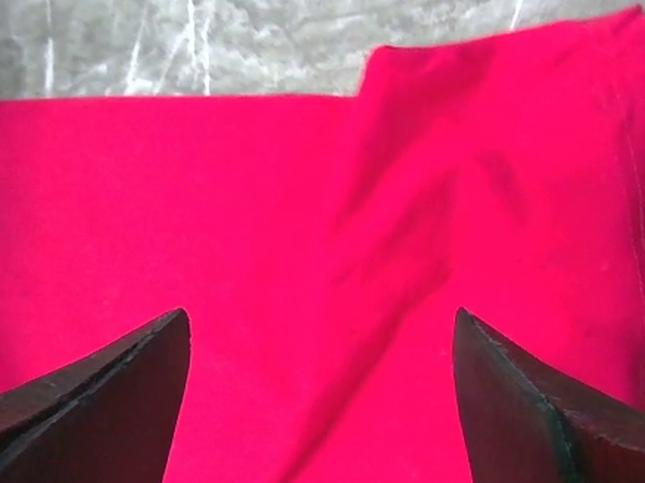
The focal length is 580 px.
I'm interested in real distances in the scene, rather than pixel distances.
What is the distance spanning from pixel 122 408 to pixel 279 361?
18.8 centimetres

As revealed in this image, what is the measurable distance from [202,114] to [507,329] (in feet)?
0.63

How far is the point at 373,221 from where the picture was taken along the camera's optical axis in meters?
0.28

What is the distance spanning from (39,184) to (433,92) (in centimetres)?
23.6

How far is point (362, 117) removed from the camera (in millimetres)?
283

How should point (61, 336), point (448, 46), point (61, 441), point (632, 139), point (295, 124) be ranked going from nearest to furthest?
point (61, 441)
point (632, 139)
point (448, 46)
point (295, 124)
point (61, 336)

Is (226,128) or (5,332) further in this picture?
(5,332)

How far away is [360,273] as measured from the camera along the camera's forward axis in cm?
28.0

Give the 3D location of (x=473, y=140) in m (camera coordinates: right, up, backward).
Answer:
(0.069, 0.046, -0.265)

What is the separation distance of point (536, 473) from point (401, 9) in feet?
0.81

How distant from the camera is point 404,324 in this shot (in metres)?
0.27

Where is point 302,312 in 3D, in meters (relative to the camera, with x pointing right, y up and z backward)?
(-0.010, -0.036, -0.288)

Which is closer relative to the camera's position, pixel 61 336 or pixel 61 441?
pixel 61 441

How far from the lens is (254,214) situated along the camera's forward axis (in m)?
0.30

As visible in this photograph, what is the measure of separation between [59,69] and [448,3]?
230mm

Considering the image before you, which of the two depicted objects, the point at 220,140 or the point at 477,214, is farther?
the point at 220,140

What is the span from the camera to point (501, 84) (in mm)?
262

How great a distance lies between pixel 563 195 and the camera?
0.25m

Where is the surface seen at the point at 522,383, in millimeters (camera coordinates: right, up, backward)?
(33, -23, -94)

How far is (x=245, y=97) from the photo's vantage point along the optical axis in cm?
30.6

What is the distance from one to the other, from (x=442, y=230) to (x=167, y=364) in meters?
0.17

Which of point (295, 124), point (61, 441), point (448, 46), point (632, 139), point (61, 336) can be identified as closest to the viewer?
point (61, 441)

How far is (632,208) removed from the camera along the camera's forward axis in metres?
0.24
